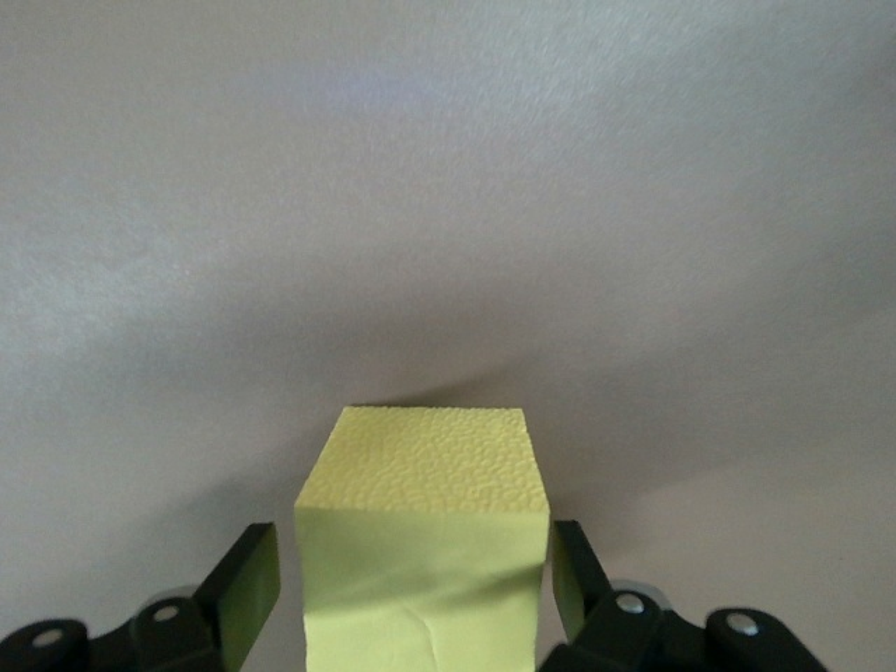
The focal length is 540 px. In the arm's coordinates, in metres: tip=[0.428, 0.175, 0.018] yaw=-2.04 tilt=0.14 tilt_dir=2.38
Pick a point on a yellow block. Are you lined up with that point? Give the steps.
Yellow block: pixel (422, 562)
Where the gripper would land: (415, 535)
Error right in the image ≈ 0.005 m
Error up in the image ≈ 0.016 m, ignoring height (the point only appears below the landing spot because of the viewpoint)
Image right, in the arm's axes = (cos(yaw), sin(yaw)) = (cos(-2.04), sin(-2.04)) = (-0.452, -0.892)
Image up, in the arm's axes = (-sin(yaw), cos(yaw)) = (0.892, -0.452)
Move = error right * image right + error up * image up = 0.005 * (-0.452, -0.892) + 0.016 * (0.892, -0.452) = (0.012, -0.012) m
Target = tip + move = (0.428, 0.175) + (0.012, -0.012) = (0.440, 0.163) m
Distance to move = sqrt(0.012^2 + (-0.012)^2) = 0.017 m
Lined up (within 0.02 m)? 0.017 < 0.02, so yes
